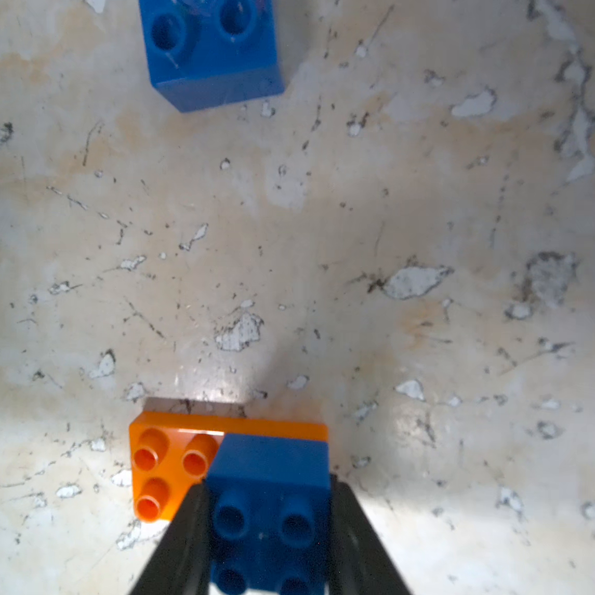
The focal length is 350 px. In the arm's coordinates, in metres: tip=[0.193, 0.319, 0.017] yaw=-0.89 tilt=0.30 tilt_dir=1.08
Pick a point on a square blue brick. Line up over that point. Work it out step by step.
Square blue brick: pixel (210, 40)
Where the gripper would land: (259, 504)
Offset right in the image ≈ -0.012 m
Offset up in the image ≈ 0.105 m
Image right, in the arm's axes = (cos(yaw), sin(yaw)) = (cos(-0.89), sin(-0.89)) = (0.629, -0.777)
Image up, in the arm's axes = (-sin(yaw), cos(yaw)) = (0.777, 0.629)
Move = offset right * image right + offset up * image up = -0.012 * (0.629, -0.777) + 0.105 * (0.777, 0.629) = (0.074, 0.075) m
Goal = tip + move = (0.193, 0.319) + (0.074, 0.075) = (0.267, 0.394) m
Distance to move = sqrt(0.074^2 + 0.075^2) = 0.105 m
Lined up before moving (within 0.02 m)? 0.105 >= 0.02, so no
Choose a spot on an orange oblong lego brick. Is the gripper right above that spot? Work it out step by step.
Orange oblong lego brick: pixel (175, 443)
Where the gripper would land: (259, 504)
Offset right in the image ≈ -0.025 m
Offset up in the image ≈ 0.012 m
Image right, in the arm's axes = (cos(yaw), sin(yaw)) = (cos(-0.89), sin(-0.89)) = (0.629, -0.777)
Image up, in the arm's axes = (-sin(yaw), cos(yaw)) = (0.777, 0.629)
Move = offset right * image right + offset up * image up = -0.025 * (0.629, -0.777) + 0.012 * (0.777, 0.629) = (-0.006, 0.027) m
Goal = tip + move = (0.193, 0.319) + (-0.006, 0.027) = (0.187, 0.346) m
Distance to move = sqrt((-0.006)^2 + 0.027^2) = 0.028 m
Lined up (within 0.02 m)? 0.028 >= 0.02, so no
